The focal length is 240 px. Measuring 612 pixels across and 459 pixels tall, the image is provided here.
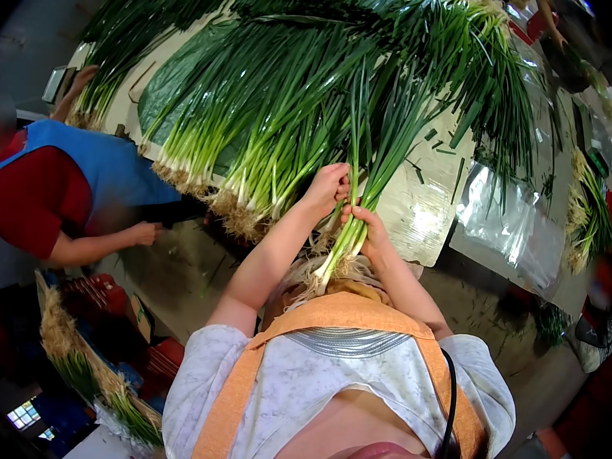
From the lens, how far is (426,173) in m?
0.558

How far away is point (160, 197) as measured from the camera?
31.47 inches

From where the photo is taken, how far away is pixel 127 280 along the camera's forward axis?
1638mm

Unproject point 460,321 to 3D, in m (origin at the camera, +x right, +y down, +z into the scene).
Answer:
(1.085, 0.646, 1.309)

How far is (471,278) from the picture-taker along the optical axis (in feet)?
4.357

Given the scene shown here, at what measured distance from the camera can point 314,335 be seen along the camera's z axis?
0.250m

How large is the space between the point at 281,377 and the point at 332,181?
0.310m

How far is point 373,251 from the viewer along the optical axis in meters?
0.423

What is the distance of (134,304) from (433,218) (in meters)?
2.283

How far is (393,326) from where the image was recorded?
241 millimetres

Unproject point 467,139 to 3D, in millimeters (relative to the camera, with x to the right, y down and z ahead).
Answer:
(464, -256, 525)

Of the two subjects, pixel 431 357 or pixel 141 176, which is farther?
pixel 141 176

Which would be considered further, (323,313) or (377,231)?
(377,231)

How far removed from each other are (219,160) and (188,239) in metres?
1.106

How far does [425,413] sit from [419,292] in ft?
0.866

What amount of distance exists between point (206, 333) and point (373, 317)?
21.9 centimetres

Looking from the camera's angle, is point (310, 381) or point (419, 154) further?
point (419, 154)

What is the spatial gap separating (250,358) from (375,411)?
0.485 ft

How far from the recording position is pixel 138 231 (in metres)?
0.615

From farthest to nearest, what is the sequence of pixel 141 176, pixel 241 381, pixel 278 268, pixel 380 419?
pixel 141 176 → pixel 278 268 → pixel 241 381 → pixel 380 419

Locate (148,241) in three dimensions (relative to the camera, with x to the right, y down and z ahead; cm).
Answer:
(-48.8, 3.8, 61.6)

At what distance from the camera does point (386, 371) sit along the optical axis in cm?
20.7

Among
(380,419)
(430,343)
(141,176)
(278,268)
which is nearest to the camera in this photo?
(380,419)
